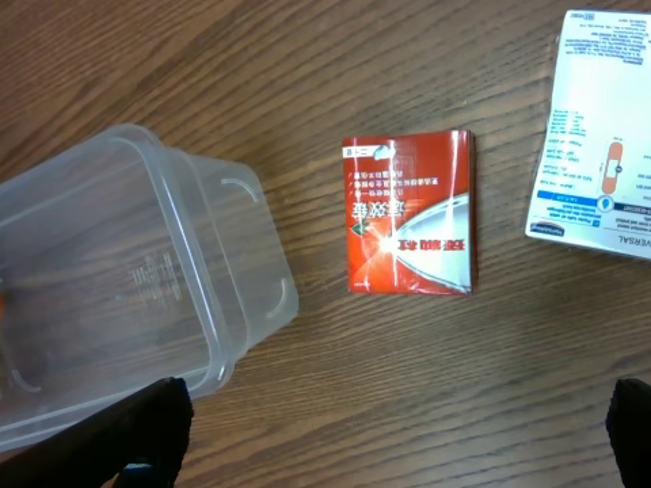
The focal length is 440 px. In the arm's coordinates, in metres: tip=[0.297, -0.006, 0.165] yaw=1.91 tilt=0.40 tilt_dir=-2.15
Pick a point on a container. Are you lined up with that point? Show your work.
Container: pixel (121, 243)
Going straight down, the gripper lands at: (462, 278)
Error right in the image ≈ -0.262 m
Error up in the image ≈ 0.006 m
Image right, in the arm's axes = (cos(yaw), sin(yaw)) = (cos(1.91), sin(1.91)) = (-0.333, 0.943)
Image up, in the arm's axes = (-sin(yaw), cos(yaw)) = (-0.943, -0.333)
Move = error right × image right + error up × image up = -0.262 × (-0.333, 0.943) + 0.006 × (-0.943, -0.333) = (0.082, -0.249) m
Goal = tip + move = (0.297, -0.006) + (0.082, -0.249) = (0.379, -0.255) m
Distance to move = √(0.082² + (-0.249)²) = 0.262 m
Lined up (within 0.02 m)? 0.262 ≥ 0.02, so no
